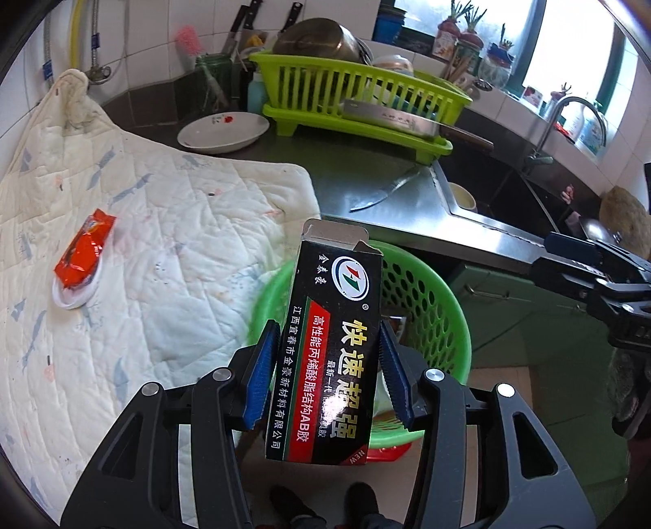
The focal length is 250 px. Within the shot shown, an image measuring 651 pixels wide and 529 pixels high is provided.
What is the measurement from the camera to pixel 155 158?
332 millimetres

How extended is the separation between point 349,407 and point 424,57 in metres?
0.819

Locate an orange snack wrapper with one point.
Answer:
[84, 252]

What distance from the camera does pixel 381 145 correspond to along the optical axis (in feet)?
1.645

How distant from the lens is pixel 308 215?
32.1cm

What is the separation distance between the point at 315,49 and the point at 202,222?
1.179 feet

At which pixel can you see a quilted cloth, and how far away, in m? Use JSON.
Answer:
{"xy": [142, 244], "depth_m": 0.248}

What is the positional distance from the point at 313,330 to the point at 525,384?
1.454 metres

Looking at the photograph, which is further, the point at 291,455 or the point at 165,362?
the point at 165,362

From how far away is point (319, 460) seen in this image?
79 millimetres

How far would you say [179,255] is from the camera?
0.248 meters

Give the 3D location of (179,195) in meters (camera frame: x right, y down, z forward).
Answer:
(-0.212, -0.095, 0.304)

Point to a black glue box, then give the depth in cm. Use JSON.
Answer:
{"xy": [330, 350], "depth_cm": 10.0}

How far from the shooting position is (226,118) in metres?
0.461

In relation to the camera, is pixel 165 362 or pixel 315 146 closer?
pixel 165 362

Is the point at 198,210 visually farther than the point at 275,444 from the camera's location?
Yes

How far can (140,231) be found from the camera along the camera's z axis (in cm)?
25.9

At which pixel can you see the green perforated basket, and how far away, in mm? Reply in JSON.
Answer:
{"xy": [427, 309], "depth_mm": 357}

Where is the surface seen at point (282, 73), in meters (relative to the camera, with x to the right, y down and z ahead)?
(-0.081, -0.343, 0.354)

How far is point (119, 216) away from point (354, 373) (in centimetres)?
37.4

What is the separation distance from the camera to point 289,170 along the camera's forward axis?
339 mm
